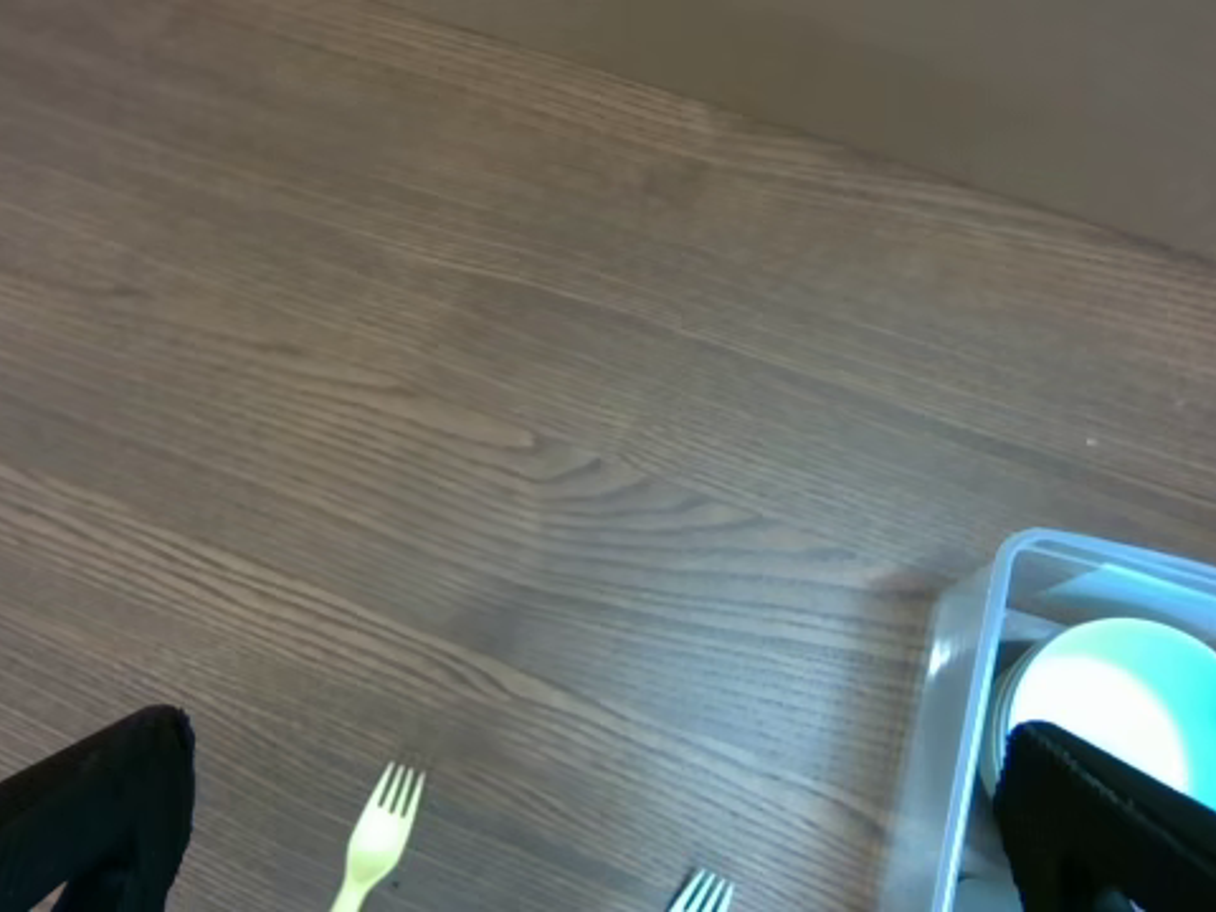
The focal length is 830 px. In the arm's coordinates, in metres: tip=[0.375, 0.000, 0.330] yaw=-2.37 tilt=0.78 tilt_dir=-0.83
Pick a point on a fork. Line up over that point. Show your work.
Fork: at (383, 827)
Spot straight below the gripper: (577, 740)
Gap right in the image ≈ -0.093 m
Gap up in the image ≈ -0.041 m
Image right, in the arm's axes = (cos(yaw), sin(yaw)) = (cos(-2.37), sin(-2.37)) = (-0.717, -0.697)
Image up, in the arm's axes = (-sin(yaw), cos(yaw)) = (0.697, -0.717)
Move = gap right * image right + gap up * image up = -0.093 * (-0.717, -0.697) + (-0.041) * (0.697, -0.717) = (0.038, 0.094) m
New position = tip + move = (0.375, 0.000) + (0.038, 0.094) = (0.413, 0.094) m
Distance to move = sqrt(0.038^2 + 0.094^2) = 0.101 m
Already lined up (within 0.02 m)? 0.101 >= 0.02, so no
